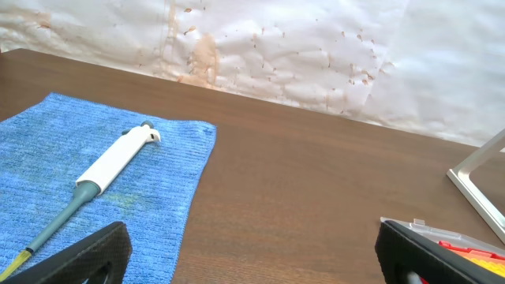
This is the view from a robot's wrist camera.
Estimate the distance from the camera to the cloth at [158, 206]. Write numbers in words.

Thirty centimetres

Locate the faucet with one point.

Not in this picture

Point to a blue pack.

Not found

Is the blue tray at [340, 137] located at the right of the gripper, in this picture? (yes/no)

No blue tray visible

